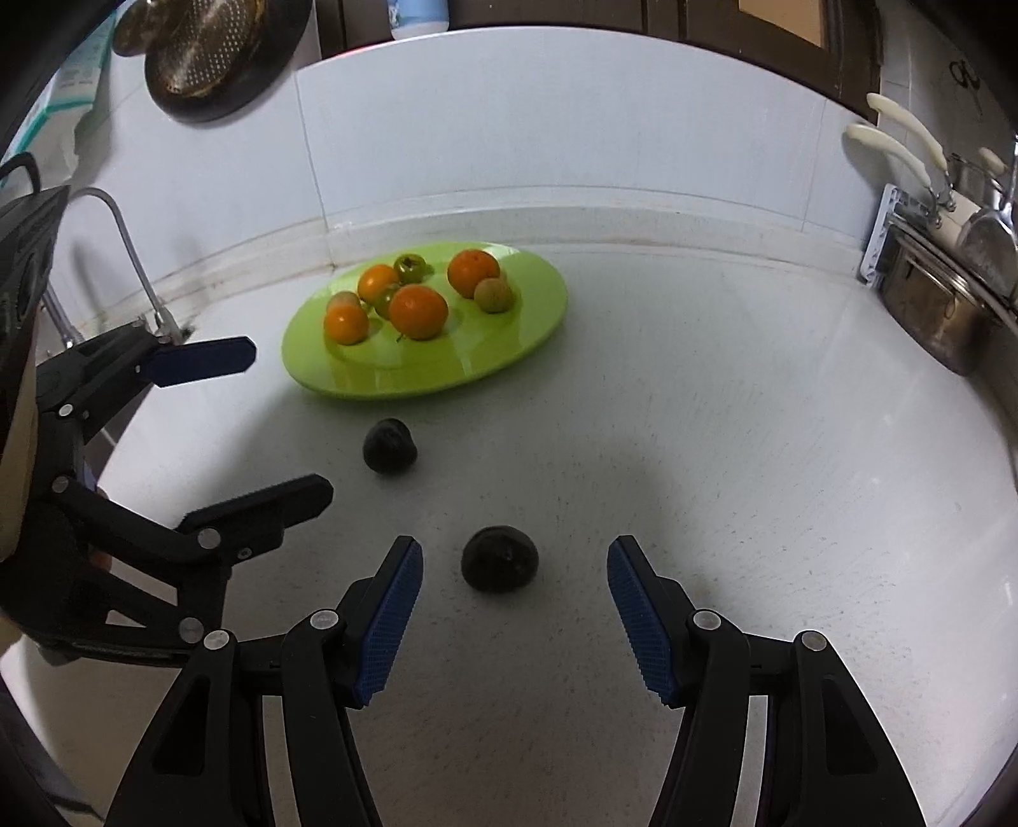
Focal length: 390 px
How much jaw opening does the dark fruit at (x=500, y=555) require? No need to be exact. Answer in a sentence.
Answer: The dark fruit at (x=500, y=555) is approximately 1 inch in width.
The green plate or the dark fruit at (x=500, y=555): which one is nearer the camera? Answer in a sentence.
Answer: Between the green plate and the dark fruit at (x=500, y=555), the one more in the foreground is the dark fruit.
